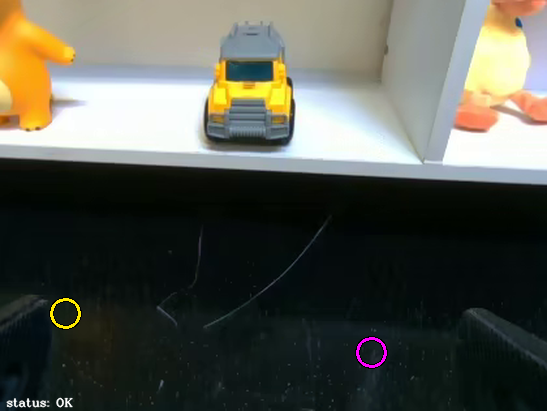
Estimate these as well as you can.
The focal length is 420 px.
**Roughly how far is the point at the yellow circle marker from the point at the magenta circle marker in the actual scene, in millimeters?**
207 millimetres

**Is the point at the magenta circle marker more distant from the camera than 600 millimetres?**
no

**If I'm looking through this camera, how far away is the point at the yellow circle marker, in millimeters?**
283 millimetres

